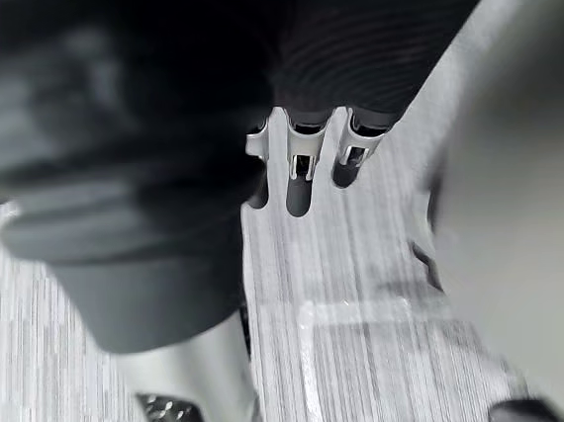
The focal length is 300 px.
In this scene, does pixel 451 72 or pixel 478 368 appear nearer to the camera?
pixel 478 368

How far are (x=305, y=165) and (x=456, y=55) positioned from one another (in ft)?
1.847

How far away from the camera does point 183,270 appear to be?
0.169 ft

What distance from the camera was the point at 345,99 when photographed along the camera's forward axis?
93 millimetres

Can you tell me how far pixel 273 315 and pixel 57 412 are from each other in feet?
2.730

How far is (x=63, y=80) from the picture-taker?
3.7 cm

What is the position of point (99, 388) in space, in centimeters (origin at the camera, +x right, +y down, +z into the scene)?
(-51.9, 50.6, 80.7)

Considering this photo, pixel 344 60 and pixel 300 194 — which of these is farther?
pixel 300 194

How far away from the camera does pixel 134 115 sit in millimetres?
42

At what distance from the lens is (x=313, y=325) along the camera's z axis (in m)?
0.578

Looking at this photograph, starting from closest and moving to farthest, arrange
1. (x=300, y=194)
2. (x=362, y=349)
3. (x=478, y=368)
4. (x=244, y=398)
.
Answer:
(x=244, y=398) → (x=300, y=194) → (x=478, y=368) → (x=362, y=349)

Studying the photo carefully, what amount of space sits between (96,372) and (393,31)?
3.504 ft

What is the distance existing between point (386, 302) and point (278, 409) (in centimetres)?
30.7

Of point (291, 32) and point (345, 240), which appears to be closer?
point (291, 32)

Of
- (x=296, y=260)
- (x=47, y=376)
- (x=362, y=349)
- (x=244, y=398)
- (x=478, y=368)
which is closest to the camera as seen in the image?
(x=244, y=398)

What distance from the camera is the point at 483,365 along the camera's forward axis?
0.449 meters

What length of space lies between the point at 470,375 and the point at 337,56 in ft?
1.814

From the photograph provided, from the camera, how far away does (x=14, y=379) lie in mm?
1036

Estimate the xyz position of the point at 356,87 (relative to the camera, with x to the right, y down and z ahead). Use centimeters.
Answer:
(2.1, -3.5, 8.7)

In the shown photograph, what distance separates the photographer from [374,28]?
0.068 meters

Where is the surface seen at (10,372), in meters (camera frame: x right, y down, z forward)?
(-1.027, 0.609, 1.056)

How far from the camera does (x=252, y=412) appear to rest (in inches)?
2.48

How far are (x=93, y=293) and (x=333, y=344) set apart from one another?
0.572 meters
